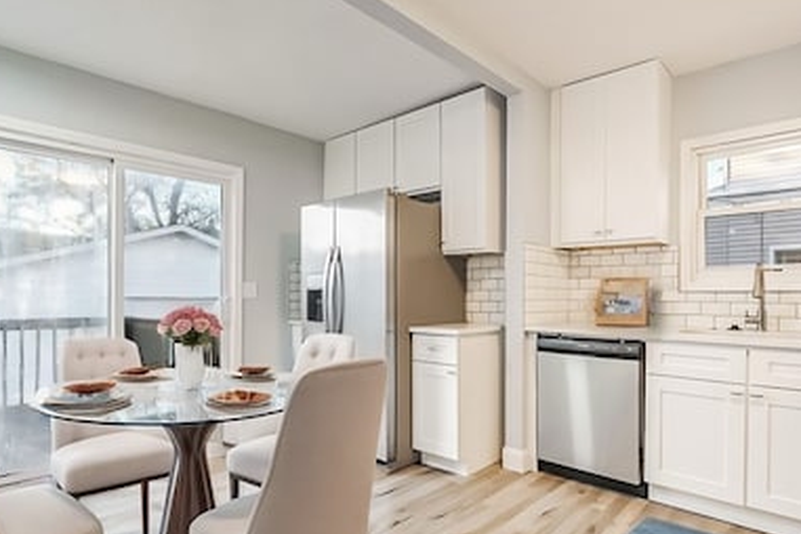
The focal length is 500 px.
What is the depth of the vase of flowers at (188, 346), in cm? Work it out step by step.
Edge pixels: (190, 305), (190, 389)
Actual size ≈ 31.9 cm
Size in the image = 389 - 305 = 84 px
Depth = focal length × actual size / size in the image = 500 × 31.9 / 84 = 189.9 cm
